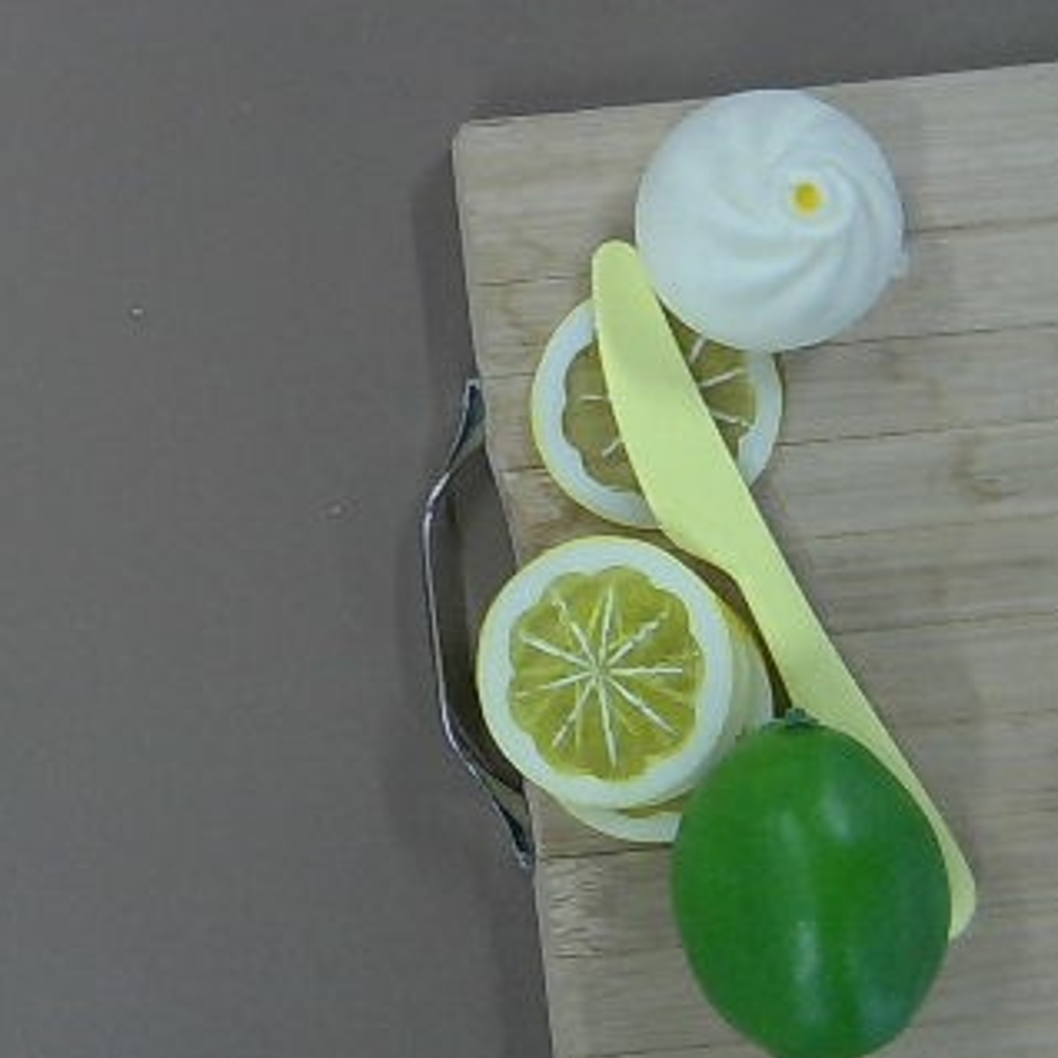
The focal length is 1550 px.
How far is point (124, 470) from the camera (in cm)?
38.0
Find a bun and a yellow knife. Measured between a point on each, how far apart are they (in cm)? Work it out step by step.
Bun: pixel (773, 217), depth ≈ 33.4 cm
Yellow knife: pixel (710, 514), depth ≈ 35.5 cm
Difference across the image ≈ 6.7 cm
Depth difference = 35.5 − 33.4 = 2.1 cm
Straight-line distance = √(difference across the image² + depth difference²) = √(6.7² + 2.1²) = 7.0 cm
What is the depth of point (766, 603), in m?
0.354
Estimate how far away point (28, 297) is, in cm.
38.6
